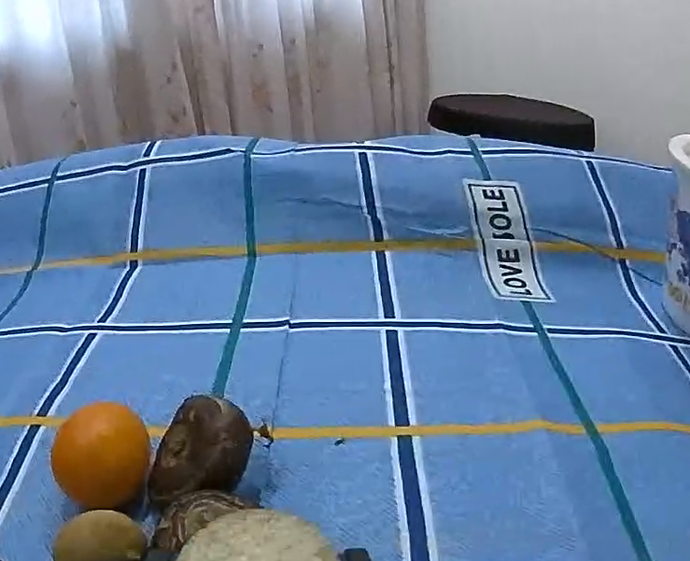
I'm trying to figure out if the surface at (648,208) or the surface at (103,57) is closer to the camera. Which? surface at (648,208)
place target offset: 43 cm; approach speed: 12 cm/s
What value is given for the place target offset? 43 cm
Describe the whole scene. A surface covered with a blue cloth with crossing navy, white, green and yellow stripes fills most of the view. A round orange item and several brown items are grouped at the lower left, and part of a white container with a printed pattern shows at the right edge. Behind the surface are a light patterned curtain, a pale wall and a dark, rounded seat-like object.
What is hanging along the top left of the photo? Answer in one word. Curtain
How far does the camera sit from the blue checked cloth @ (574,447)? Report lengths in centimeters. Just the number. 20.0
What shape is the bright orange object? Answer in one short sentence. It is round like a ball.
